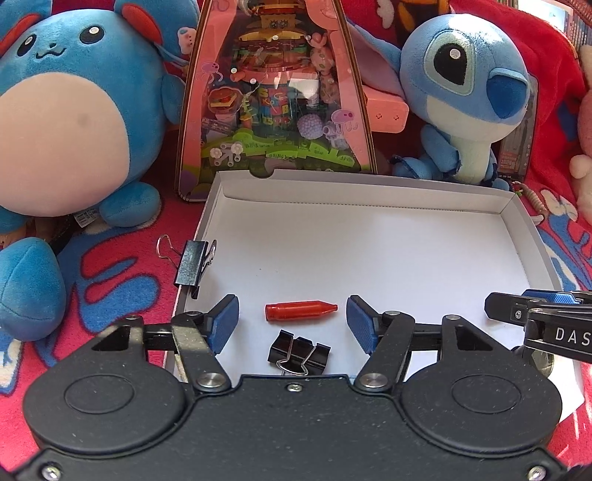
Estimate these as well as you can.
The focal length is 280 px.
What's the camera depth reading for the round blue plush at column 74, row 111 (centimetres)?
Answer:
12.4 cm
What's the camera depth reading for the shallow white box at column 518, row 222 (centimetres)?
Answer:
21.3 cm
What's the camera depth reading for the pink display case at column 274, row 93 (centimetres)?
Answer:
18.5 cm
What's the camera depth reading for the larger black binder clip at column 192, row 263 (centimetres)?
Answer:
15.8 cm
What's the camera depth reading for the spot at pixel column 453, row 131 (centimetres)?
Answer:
20.1 cm
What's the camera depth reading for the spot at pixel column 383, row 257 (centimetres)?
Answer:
20.7 cm
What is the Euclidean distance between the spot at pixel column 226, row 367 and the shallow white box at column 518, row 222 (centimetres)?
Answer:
29.2 cm
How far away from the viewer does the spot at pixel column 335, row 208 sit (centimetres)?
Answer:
23.5 cm
